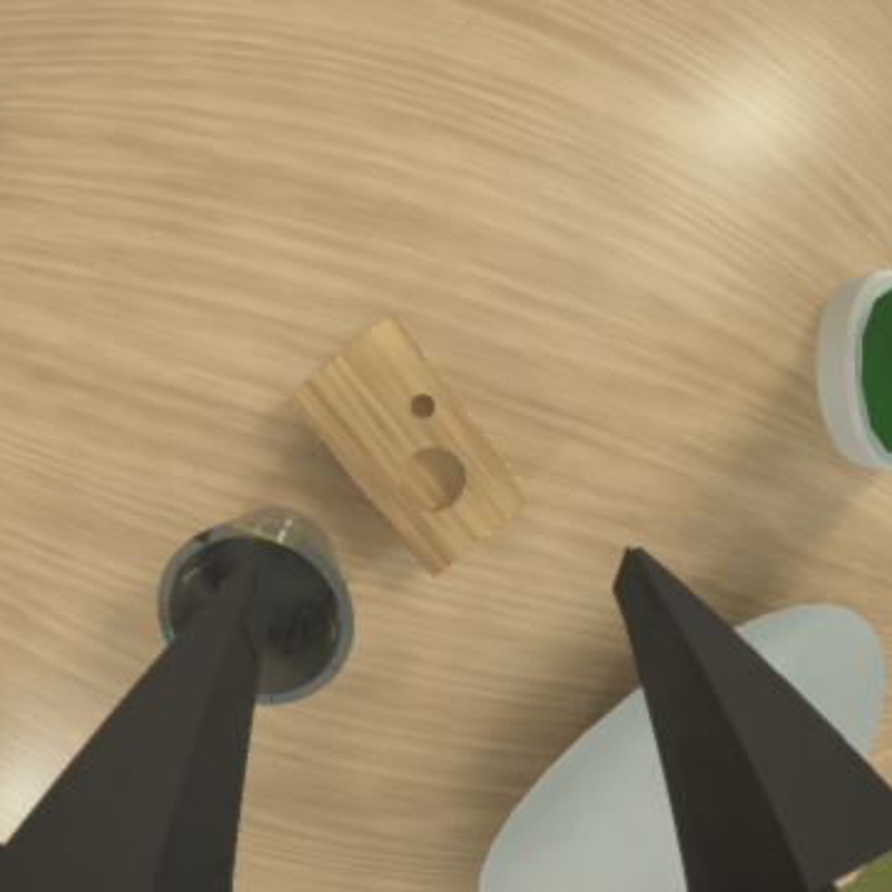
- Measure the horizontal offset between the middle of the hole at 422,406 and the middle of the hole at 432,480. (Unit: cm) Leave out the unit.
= 2.1
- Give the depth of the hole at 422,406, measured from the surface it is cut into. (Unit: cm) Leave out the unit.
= 0.5
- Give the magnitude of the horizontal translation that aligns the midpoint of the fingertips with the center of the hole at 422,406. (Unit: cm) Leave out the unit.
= 3.7
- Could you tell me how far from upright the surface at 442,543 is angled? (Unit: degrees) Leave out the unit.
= 90
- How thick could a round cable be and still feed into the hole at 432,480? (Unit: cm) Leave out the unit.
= 1.9
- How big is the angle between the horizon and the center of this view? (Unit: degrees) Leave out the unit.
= 79
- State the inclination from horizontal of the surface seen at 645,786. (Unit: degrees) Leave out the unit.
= 0
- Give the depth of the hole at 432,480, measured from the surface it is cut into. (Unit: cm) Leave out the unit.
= 0.6
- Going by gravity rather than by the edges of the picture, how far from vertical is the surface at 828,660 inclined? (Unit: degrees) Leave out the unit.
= 63
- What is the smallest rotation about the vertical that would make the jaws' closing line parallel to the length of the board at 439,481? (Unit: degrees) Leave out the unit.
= 52
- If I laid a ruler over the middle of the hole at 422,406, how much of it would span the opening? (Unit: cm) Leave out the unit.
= 0.7
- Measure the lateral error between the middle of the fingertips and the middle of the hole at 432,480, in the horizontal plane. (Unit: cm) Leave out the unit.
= 1.6
